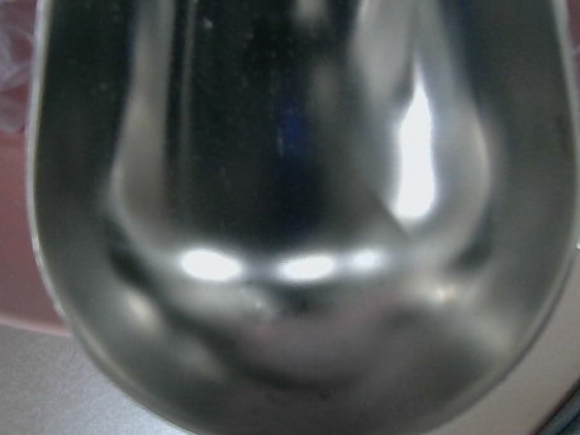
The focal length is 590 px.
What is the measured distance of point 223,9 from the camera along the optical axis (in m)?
0.121

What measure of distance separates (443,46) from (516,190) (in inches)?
1.30

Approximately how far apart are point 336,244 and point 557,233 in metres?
0.039

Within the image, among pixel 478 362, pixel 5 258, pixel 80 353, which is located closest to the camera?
pixel 478 362

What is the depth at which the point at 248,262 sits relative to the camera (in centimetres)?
11.3

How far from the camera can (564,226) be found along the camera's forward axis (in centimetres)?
10.7

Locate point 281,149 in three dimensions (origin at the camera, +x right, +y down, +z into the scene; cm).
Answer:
(-0.2, -1.4, 11.9)

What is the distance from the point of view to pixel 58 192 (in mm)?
107

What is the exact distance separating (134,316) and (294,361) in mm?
31

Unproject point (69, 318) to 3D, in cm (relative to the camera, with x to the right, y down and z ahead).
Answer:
(-4.1, 1.8, 10.5)

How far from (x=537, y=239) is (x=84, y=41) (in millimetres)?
93

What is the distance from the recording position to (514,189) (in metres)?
0.113

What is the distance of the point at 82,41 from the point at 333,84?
0.051 m

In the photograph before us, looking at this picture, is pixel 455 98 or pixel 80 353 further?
pixel 80 353

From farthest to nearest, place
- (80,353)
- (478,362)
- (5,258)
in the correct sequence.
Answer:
(80,353) → (5,258) → (478,362)

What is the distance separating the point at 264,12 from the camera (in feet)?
0.401

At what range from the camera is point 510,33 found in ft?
0.379

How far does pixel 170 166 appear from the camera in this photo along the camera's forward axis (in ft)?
0.378

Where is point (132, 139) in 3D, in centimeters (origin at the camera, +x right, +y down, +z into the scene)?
(-3.1, -1.5, 11.5)

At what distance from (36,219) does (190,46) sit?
46mm

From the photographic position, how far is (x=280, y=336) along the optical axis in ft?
0.356

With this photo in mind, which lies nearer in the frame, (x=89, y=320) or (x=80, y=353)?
(x=89, y=320)

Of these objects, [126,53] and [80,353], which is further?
[80,353]
